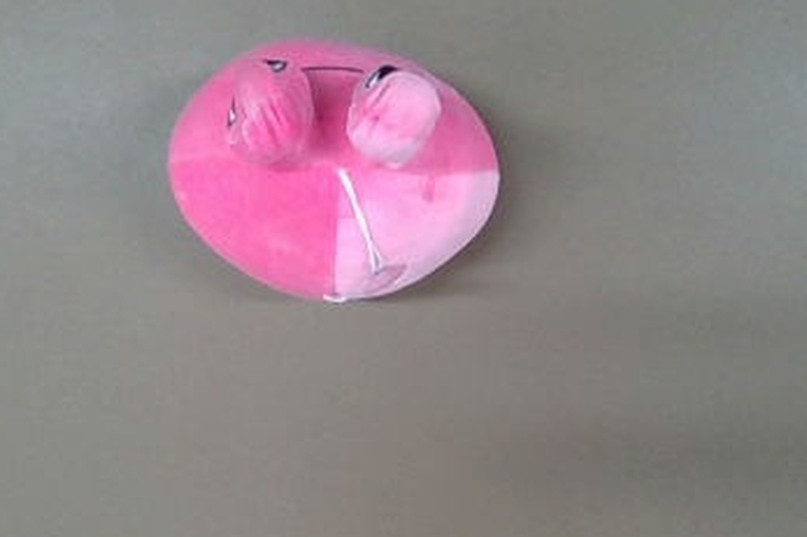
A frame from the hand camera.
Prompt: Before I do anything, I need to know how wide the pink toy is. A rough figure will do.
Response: 168 millimetres

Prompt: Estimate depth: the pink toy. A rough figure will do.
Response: 459 millimetres

